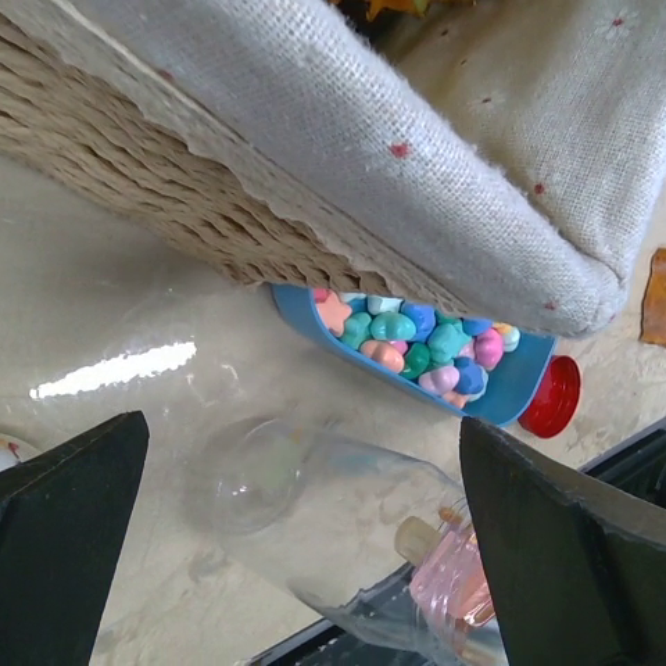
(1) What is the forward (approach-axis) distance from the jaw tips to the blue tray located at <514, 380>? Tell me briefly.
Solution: 12.8 centimetres forward.
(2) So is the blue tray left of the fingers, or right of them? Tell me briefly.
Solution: Right!
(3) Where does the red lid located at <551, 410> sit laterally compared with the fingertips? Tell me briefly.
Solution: 18.1 centimetres right or so.
